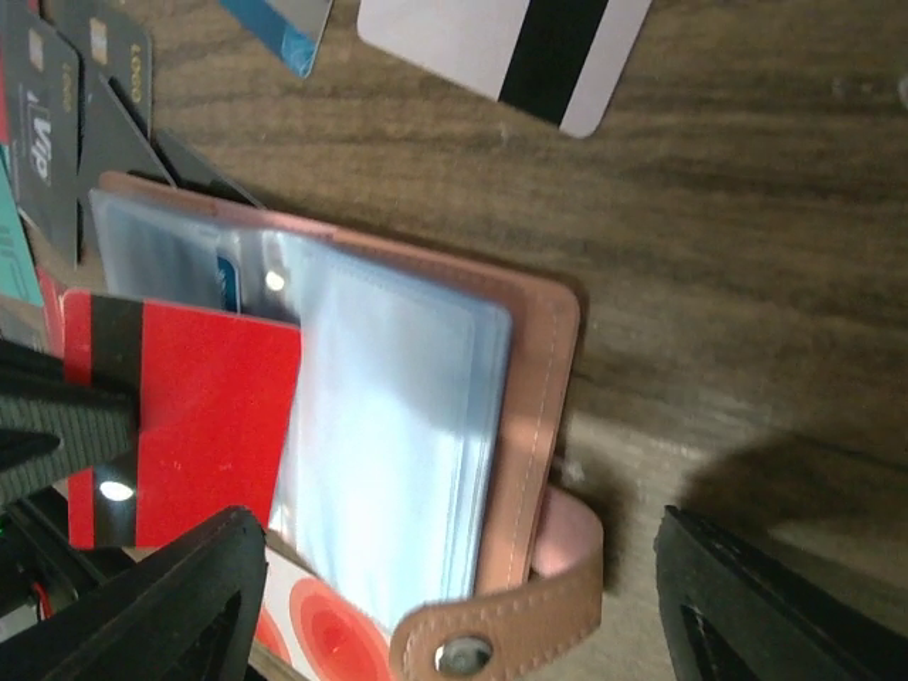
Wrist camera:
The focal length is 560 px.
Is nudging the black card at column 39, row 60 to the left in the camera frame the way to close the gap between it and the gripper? no
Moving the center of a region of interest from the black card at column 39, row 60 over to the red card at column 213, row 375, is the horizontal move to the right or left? right
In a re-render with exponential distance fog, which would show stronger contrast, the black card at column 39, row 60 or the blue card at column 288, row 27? the blue card
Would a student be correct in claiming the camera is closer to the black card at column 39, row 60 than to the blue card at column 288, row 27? no
